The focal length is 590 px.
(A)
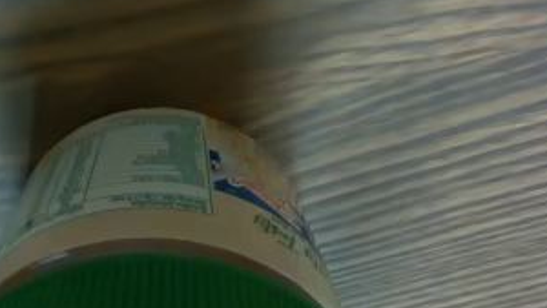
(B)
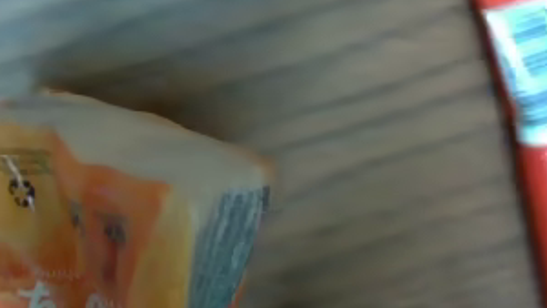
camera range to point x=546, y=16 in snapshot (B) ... 15.0 cm
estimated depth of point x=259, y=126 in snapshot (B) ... 14.4 cm
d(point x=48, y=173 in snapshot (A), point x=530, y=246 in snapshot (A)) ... 12.5 cm
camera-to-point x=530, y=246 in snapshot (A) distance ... 16.8 cm
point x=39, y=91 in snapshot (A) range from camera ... 12.5 cm
